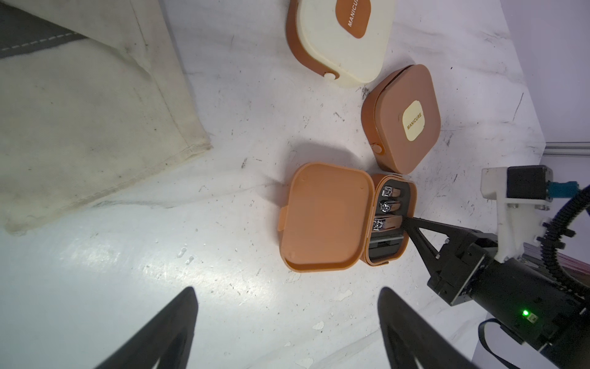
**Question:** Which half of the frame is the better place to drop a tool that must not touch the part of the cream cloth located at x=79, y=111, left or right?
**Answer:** Right.

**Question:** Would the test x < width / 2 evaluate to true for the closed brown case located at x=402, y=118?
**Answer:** No.

